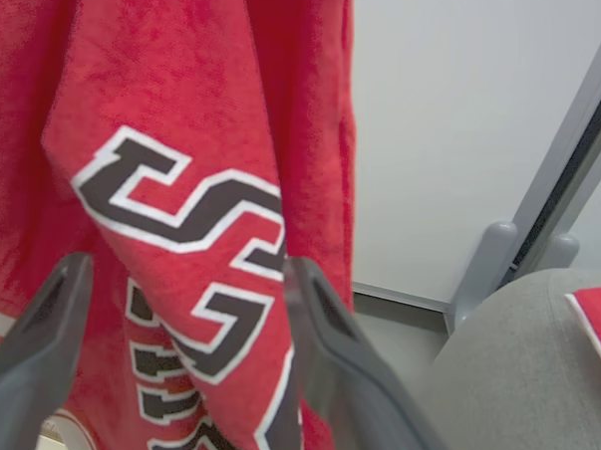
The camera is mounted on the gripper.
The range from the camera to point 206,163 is 94 millimeters.
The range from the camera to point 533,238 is 757 millimeters.
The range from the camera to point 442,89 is 655 millimeters.
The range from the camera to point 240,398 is 110 millimeters.
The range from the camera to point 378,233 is 774 millimeters.
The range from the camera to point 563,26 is 609 millimeters.
